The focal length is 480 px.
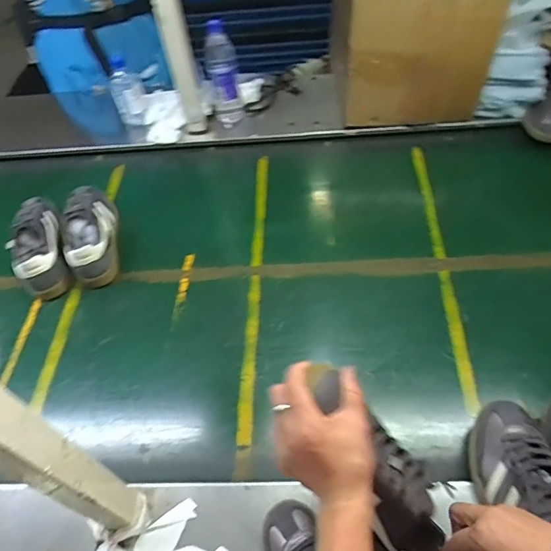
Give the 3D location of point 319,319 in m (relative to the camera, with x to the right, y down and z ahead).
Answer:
(0.077, 0.077, 0.833)

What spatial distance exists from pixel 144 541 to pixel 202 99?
0.948 metres

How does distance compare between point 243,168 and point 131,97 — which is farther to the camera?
point 243,168

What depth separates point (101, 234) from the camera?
956 millimetres

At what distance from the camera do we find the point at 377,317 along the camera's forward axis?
2.741 feet

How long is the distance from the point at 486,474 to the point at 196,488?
389 mm

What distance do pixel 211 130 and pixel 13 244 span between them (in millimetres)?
540

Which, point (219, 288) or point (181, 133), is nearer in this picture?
point (219, 288)

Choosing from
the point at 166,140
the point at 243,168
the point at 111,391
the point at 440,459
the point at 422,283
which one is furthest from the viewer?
the point at 243,168

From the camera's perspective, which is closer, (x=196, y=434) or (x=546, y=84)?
(x=196, y=434)

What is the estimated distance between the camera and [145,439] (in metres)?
0.738

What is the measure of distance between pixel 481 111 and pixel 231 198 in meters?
0.736

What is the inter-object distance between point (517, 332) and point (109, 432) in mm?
991

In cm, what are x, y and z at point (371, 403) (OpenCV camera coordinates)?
(15.2, 20.3, 76.0)

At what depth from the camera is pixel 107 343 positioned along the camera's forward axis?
865mm

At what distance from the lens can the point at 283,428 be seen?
1.477 ft

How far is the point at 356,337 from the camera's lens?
32.63 inches

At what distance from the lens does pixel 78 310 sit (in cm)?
91.6

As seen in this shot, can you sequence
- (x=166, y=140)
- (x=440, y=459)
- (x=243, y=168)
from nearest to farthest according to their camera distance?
(x=440, y=459) → (x=166, y=140) → (x=243, y=168)

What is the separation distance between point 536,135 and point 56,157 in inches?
47.68

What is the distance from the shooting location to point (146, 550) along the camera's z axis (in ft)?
2.018

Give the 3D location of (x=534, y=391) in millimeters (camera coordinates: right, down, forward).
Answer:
(732, 329, 1354)

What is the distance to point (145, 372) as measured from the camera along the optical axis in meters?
0.828
